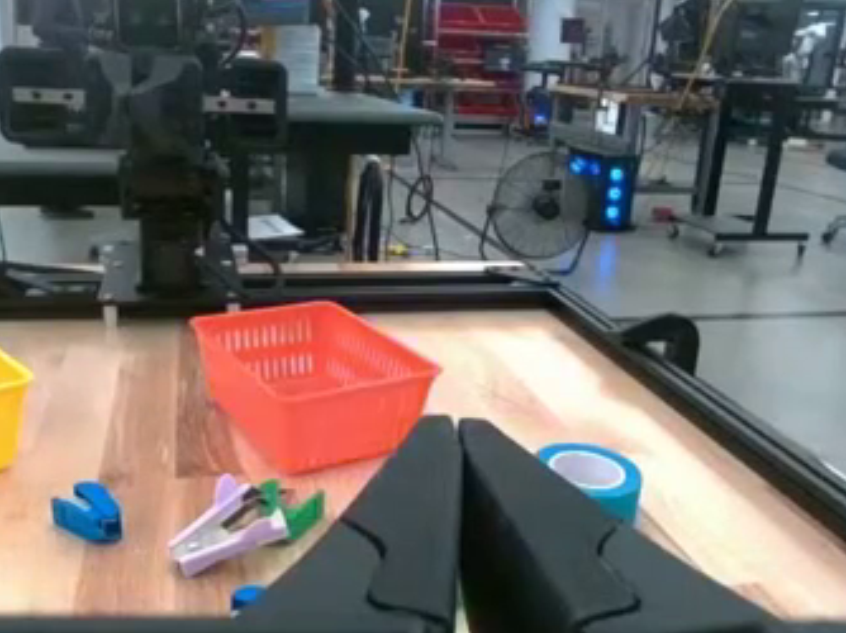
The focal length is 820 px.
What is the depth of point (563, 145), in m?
5.229
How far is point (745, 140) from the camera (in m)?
5.205
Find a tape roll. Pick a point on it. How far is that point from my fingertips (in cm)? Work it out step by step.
Where the fingertips would meet: at (457, 449), depth ≈ 10.9 cm
Tape roll: at (588, 467), depth ≈ 47.2 cm
Forward = object depth − fingertip depth = 47.2 − 10.9 = 36.3 cm
Right of the fingertips ≈ 11.1 cm
Down from the fingertips ≈ 7.2 cm
Total distance = √(forward² + right² + down²) = √(36.3² + 11.1² + 7.2²) = 38.6 cm
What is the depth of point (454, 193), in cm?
486.4
